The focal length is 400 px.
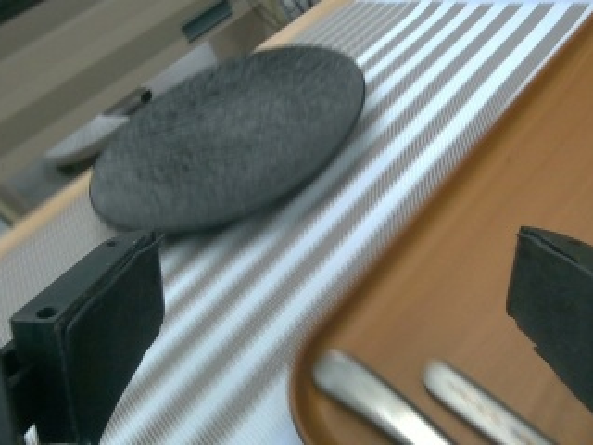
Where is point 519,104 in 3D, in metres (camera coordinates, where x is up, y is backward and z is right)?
(0.064, -0.218, 0.121)

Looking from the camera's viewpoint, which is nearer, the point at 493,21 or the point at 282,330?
the point at 282,330

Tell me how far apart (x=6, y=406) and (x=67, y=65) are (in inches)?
53.53

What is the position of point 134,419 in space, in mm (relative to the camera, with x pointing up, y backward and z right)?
(-86, -174, -71)

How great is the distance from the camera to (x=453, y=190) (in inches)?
7.75

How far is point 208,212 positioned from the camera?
0.230 metres

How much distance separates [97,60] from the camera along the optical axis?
120.0 cm

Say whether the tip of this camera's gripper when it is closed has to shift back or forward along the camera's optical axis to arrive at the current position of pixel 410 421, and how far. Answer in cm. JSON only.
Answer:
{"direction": "forward", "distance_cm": 2.0}

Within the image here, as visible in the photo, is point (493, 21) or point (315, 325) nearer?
point (315, 325)

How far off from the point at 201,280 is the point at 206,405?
2.69 inches

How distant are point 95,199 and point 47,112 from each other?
1.118 meters

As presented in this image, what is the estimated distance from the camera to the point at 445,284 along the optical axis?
0.169m

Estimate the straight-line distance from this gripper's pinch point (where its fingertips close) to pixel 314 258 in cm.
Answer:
9.0

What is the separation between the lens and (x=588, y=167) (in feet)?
0.607

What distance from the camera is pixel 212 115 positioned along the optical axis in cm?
32.4

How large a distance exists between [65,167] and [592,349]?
79.60 inches

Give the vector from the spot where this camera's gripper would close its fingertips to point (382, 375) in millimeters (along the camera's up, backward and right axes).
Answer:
(-50, -38, 24)

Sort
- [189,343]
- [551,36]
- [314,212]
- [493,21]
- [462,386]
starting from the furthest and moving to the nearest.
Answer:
[493,21] → [551,36] → [314,212] → [189,343] → [462,386]

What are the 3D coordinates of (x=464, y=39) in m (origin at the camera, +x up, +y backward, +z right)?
(0.137, -0.301, 0.126)

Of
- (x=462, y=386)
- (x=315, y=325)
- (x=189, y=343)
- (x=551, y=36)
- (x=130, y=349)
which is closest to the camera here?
(x=130, y=349)

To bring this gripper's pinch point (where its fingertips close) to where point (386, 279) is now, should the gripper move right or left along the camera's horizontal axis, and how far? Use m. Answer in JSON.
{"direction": "right", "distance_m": 0.031}

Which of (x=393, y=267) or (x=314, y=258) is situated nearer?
(x=393, y=267)

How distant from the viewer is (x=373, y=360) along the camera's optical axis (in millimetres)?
156

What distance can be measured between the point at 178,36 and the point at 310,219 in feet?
4.397

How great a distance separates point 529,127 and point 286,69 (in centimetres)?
18.7

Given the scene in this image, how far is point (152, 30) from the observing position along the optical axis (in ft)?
4.182

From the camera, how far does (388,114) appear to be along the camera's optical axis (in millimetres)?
266
